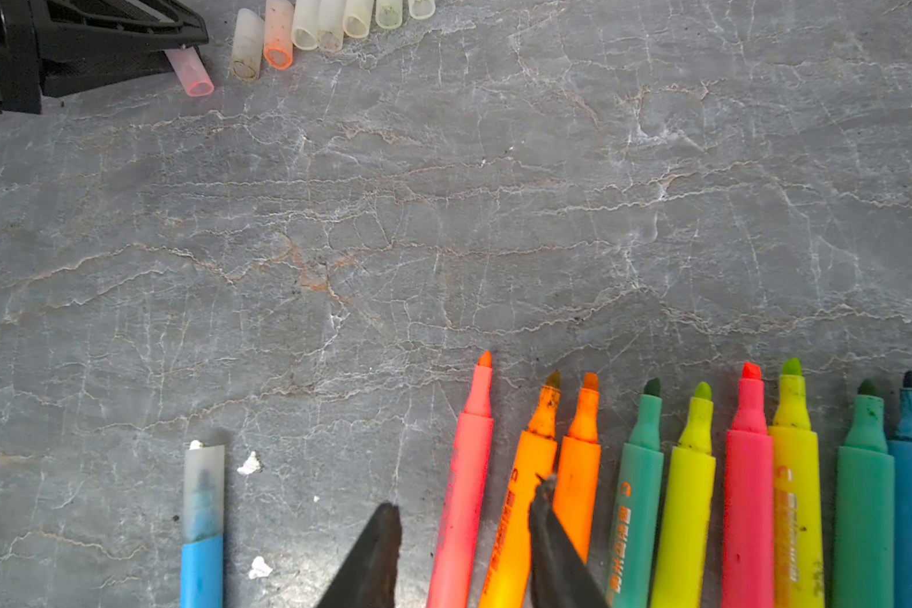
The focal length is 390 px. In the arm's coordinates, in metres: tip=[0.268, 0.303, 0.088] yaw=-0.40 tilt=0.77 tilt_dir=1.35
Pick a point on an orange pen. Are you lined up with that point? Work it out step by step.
Orange pen: at (509, 567)
Where the gripper would land if lowered straight down: (484, 486)
Gap right in the picture ~ 0.009 m
Gap up in the picture ~ -0.026 m
Picture right, in the arm's axes = (cos(yaw), sin(yaw)) = (cos(-0.40), sin(-0.40)) = (0.921, -0.389)
Picture up, in the arm's axes = (-sin(yaw), cos(yaw)) = (0.389, 0.921)
Move = gap right * picture right + gap up * picture up = 0.009 * (0.921, -0.389) + (-0.026) * (0.389, 0.921) = (-0.002, -0.027) m
New position = tip + move = (0.268, 0.303) + (-0.002, -0.027) = (0.266, 0.276) m
Distance to move = sqrt((-0.002)**2 + (-0.027)**2) = 0.027 m
Lined up (within 0.02 m)? 0.027 >= 0.02, so no
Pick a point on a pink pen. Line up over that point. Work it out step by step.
Pink pen: at (748, 481)
Where the gripper would land if lowered straight down: (484, 486)
Gap right in the picture ~ 0.097 m
Gap up in the picture ~ 0.003 m
Picture right, in the arm's axes = (cos(yaw), sin(yaw)) = (cos(-0.40), sin(-0.40)) = (0.921, -0.389)
Picture up, in the arm's axes = (-sin(yaw), cos(yaw)) = (0.389, 0.921)
Move = gap right * picture right + gap up * picture up = 0.097 * (0.921, -0.389) + 0.003 * (0.389, 0.921) = (0.091, -0.035) m
New position = tip + move = (0.268, 0.303) + (0.091, -0.035) = (0.359, 0.268) m
Distance to move = sqrt(0.091**2 + (-0.035)**2) = 0.097 m
Already lined up (within 0.02 m)? 0.097 >= 0.02, so no
